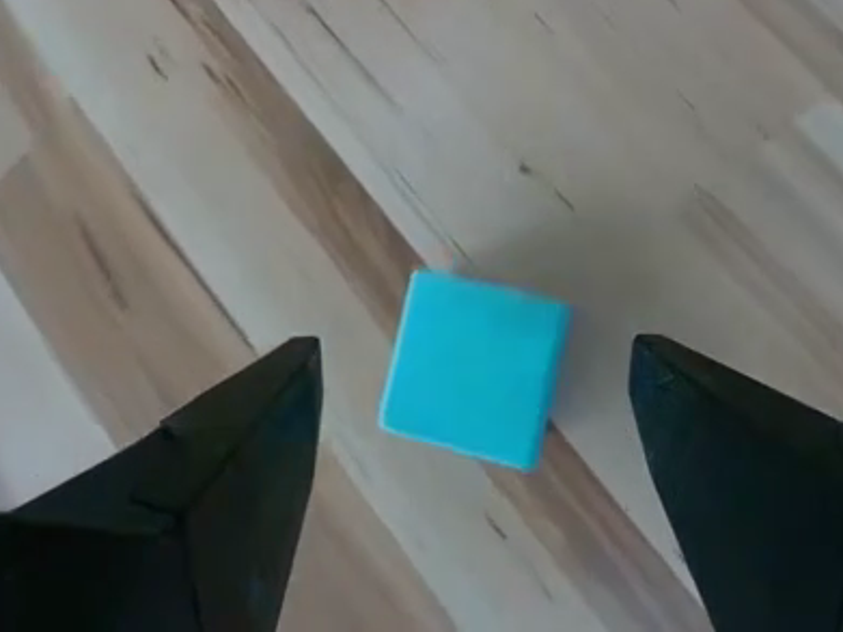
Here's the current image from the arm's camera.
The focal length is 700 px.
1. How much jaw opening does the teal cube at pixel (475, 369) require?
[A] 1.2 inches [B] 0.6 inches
A
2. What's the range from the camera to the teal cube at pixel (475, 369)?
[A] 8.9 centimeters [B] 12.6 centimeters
B
